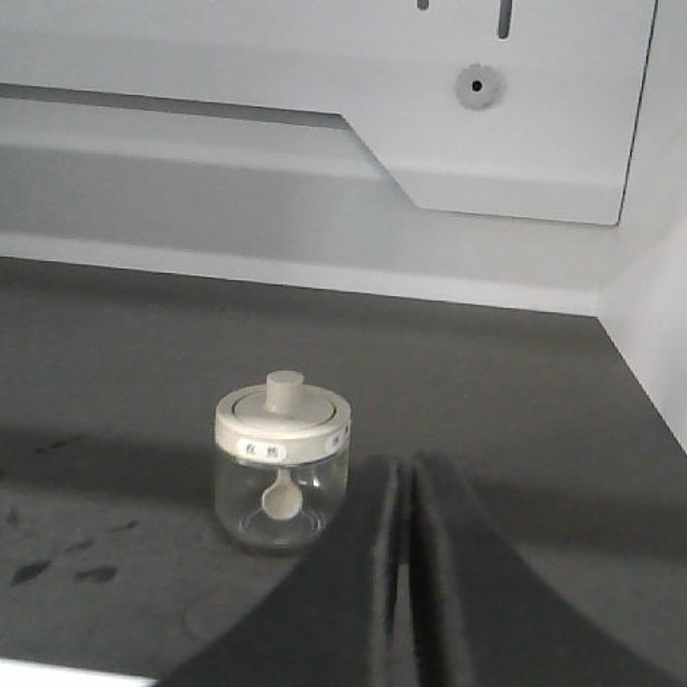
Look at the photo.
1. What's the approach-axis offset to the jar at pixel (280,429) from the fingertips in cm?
25.7 cm
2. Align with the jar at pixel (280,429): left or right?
Left
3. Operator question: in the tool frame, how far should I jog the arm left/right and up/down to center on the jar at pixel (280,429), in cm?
Left: 6.7 cm, down: 12.8 cm
